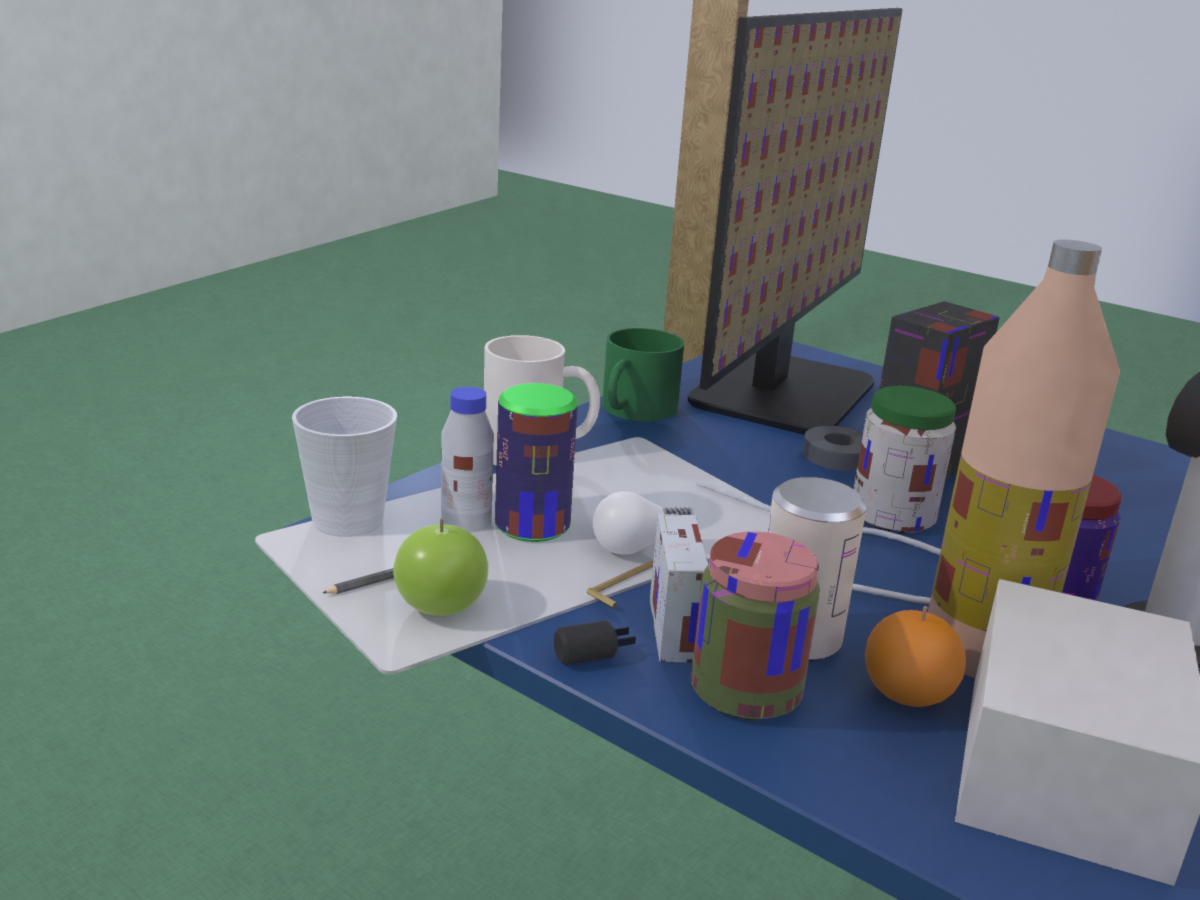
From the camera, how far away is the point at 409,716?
2032 mm

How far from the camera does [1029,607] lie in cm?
75.4

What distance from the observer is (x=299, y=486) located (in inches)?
111.57

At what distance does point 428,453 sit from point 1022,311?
242.6cm

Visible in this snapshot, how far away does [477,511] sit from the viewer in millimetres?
968

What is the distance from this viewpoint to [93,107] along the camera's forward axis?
3.809m

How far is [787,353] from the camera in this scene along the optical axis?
4.381 ft

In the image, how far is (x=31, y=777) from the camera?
1829mm

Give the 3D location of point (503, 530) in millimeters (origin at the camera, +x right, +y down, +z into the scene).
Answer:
(-82, 69, 967)

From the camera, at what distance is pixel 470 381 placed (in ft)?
11.728

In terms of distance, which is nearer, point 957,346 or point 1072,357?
point 1072,357

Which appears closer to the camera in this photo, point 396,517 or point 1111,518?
point 1111,518

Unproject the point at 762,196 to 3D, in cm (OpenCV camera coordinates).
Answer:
(15.6, -24.3, 108.9)

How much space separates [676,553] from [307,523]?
1.128 feet

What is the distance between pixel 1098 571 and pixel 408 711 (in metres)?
1.407

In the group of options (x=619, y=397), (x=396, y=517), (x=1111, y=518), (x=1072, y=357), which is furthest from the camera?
(x=619, y=397)

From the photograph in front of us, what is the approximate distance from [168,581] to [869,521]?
1.797 metres

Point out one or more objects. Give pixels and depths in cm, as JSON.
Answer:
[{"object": "charger", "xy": [589, 642], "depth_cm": 80.1}]
